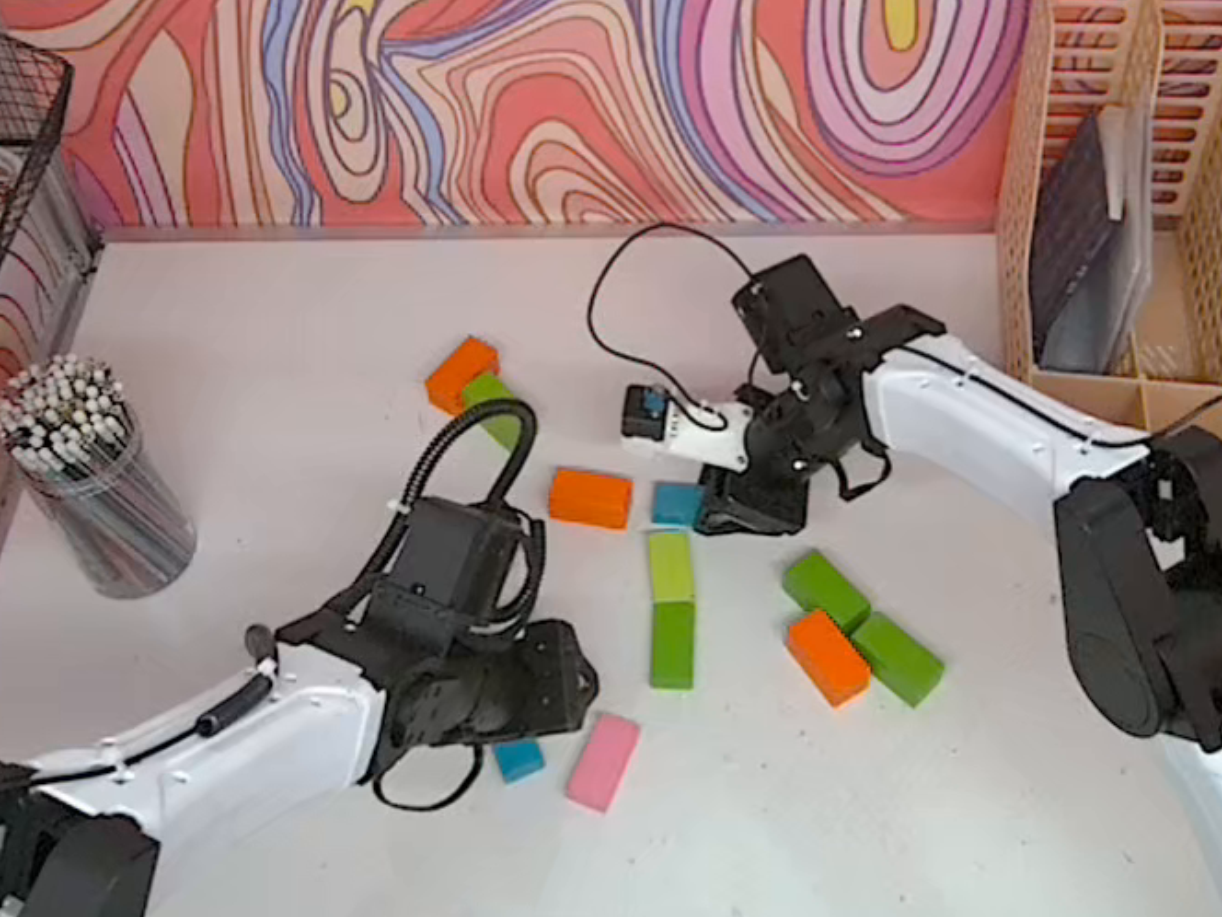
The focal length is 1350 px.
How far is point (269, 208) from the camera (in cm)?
124.9
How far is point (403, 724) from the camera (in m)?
0.66
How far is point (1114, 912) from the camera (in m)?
0.86
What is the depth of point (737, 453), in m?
0.94
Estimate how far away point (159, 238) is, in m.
1.25
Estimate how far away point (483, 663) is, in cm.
77.5
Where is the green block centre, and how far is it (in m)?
(670, 630), 0.973 m
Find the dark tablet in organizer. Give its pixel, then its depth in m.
(1090, 284), 1.055 m
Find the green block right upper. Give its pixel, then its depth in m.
(814, 580), 0.988 m
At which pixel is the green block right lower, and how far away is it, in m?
(906, 667), 0.954 m
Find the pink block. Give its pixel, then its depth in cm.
(606, 746), 92.1 cm
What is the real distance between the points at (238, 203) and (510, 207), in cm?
25.1
